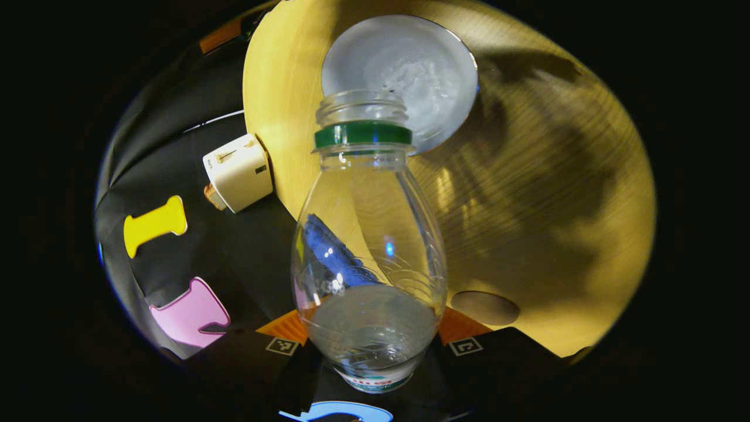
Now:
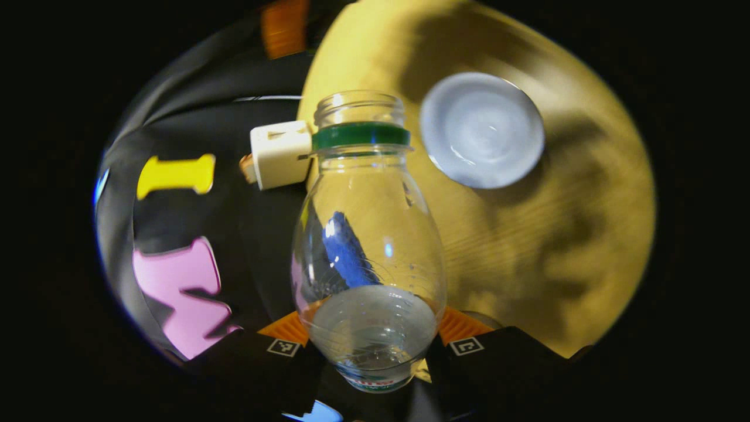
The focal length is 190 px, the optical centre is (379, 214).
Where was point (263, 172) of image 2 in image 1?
[228, 196]
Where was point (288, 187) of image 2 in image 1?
[259, 202]
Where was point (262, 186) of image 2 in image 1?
[234, 209]
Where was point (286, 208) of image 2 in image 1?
[262, 224]
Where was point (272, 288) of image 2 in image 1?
[276, 306]
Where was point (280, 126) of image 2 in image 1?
[228, 146]
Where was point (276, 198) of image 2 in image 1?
[250, 217]
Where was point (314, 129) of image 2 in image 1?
[262, 139]
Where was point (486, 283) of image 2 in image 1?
[478, 254]
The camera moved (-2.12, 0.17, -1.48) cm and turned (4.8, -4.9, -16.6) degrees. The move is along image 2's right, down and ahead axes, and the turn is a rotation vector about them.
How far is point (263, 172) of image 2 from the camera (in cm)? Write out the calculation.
Match in image 1: (228, 196)
Lens distortion: too large to triangulate
Depth by eye ≈ 42.0 cm
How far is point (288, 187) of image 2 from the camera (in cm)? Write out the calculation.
Match in image 1: (259, 202)
Lens distortion: too large to triangulate
Depth by eye ≈ 56.3 cm
